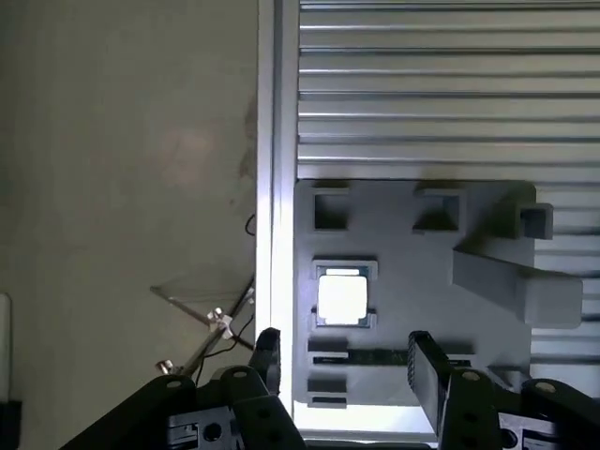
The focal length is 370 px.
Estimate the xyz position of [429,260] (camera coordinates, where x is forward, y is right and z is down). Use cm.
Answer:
(32.5, 11.5, 2.7)

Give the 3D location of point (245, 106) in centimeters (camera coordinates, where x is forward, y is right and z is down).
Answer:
(112.7, -16.6, -37.5)

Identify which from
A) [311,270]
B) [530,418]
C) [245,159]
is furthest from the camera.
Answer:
[245,159]

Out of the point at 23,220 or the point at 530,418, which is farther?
the point at 23,220

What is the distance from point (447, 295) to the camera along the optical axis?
326 millimetres

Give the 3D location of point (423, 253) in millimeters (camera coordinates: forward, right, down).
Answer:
(325, 109, 22)

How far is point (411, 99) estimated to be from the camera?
0.326 m

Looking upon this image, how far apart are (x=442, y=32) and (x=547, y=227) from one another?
0.189 meters

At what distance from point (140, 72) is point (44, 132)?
1.187 feet

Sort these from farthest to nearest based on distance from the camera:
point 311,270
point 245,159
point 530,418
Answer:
1. point 245,159
2. point 311,270
3. point 530,418

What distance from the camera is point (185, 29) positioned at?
3.698ft

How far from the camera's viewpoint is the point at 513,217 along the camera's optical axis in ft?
0.950

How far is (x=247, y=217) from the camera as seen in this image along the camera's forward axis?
1.132 m

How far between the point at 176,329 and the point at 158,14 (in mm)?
979

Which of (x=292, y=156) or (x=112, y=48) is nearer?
(x=292, y=156)

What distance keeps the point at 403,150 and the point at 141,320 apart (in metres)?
1.076

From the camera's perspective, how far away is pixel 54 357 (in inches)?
46.25

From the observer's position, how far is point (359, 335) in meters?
0.329

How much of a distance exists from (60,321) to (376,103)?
1.253m

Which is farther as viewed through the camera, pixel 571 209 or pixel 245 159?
pixel 245 159

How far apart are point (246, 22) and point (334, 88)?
95.7 cm

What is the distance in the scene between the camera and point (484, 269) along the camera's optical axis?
0.847 feet

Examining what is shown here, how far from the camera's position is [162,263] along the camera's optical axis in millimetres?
1145
